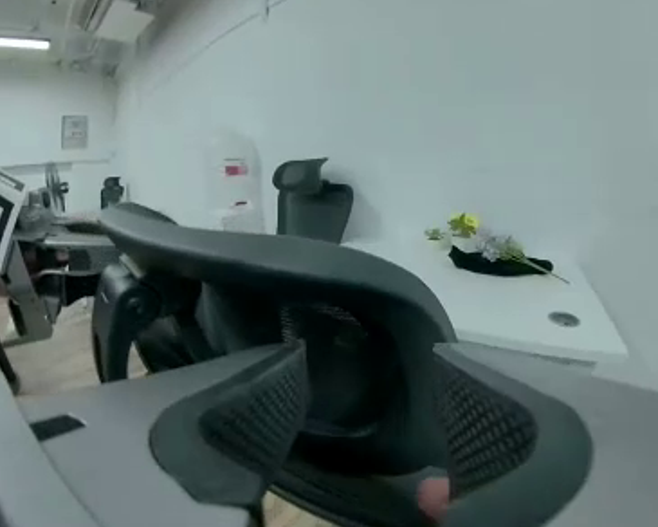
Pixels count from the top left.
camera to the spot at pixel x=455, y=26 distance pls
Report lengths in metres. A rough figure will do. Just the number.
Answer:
0.84
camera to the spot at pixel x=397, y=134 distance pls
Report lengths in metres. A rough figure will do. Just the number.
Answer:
1.16
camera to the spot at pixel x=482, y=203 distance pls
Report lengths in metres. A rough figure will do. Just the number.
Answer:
1.02
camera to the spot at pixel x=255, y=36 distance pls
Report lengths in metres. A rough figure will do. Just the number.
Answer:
1.56
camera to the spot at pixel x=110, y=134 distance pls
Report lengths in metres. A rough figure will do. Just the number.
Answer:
4.31
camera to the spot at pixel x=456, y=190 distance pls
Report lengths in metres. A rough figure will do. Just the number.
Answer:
1.07
